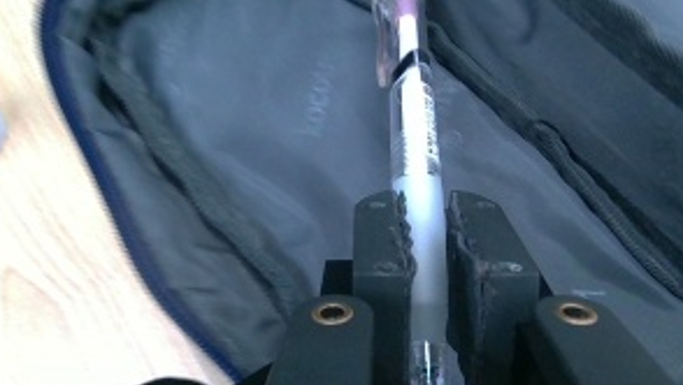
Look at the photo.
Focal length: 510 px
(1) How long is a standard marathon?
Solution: A standard marathon is about 42.2 kilometres long.
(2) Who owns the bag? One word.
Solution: Unknown
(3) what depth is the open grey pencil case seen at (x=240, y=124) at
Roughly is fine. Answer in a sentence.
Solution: It's about 16 cm away.
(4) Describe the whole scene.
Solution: A black gripper holds a clear, white-looking pen with a purple end above an open, dark grey fabric case or bag. The case has zips and dark blue edging, and it lies on a light wood-grain surface.
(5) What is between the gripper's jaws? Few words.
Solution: A clear pen
